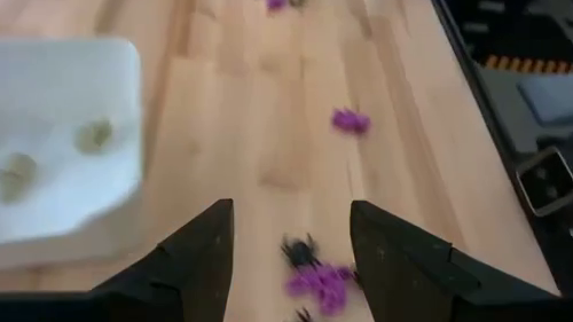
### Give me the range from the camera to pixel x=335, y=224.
about 29.3 centimeters

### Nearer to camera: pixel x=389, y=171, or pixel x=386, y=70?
pixel x=389, y=171

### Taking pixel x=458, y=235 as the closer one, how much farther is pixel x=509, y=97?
about 10.1 centimeters

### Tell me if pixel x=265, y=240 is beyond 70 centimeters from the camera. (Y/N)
N

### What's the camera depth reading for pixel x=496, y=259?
about 30.1 centimeters

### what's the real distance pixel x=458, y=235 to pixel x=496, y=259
about 3.2 centimeters

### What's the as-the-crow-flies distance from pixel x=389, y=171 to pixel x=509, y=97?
about 18.4 centimeters

